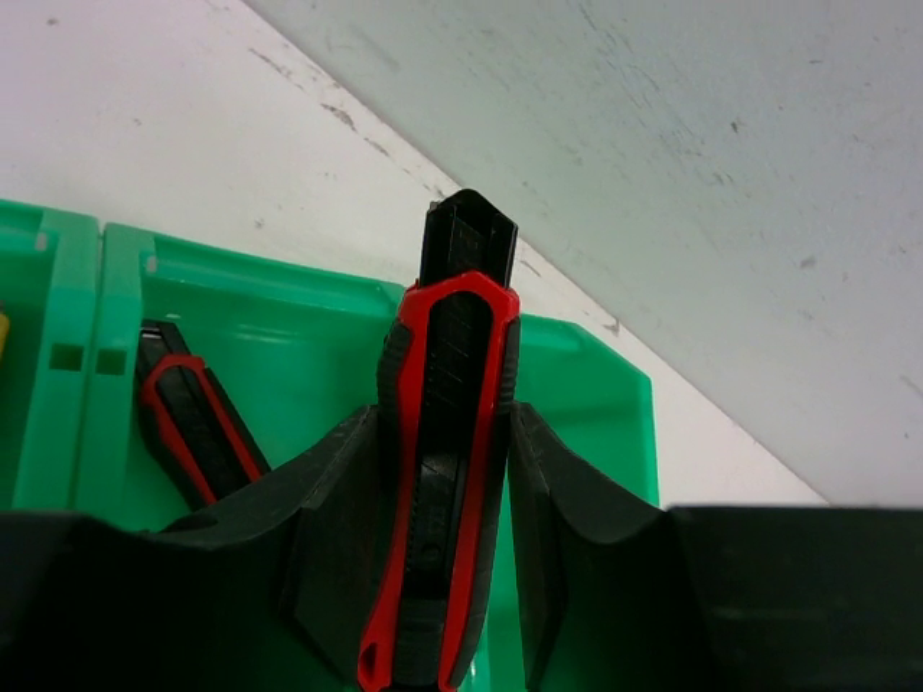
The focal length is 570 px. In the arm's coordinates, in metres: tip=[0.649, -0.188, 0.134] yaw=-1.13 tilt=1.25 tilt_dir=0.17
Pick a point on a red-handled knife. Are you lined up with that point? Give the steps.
Red-handled knife: at (442, 476)
Spot straight below the gripper: (443, 415)
Offset right in the picture ≈ -0.009 m
Offset up in the picture ≈ -0.017 m
Picture right, in the arm's axes = (cos(yaw), sin(yaw)) = (cos(-1.13), sin(-1.13)) = (0.427, -0.904)
Picture up, in the arm's axes = (-sin(yaw), cos(yaw)) = (0.904, 0.427)
Move = offset right × picture right + offset up × picture up = -0.009 × (0.427, -0.904) + (-0.017) × (0.904, 0.427) = (-0.019, 0.001) m
New position = tip + move = (0.649, -0.188) + (-0.019, 0.001) = (0.630, -0.187) m
Length of the move = √((-0.019)² + 0.001²) = 0.019 m
Lined up (within 0.02 m)? 0.019 < 0.02, so yes
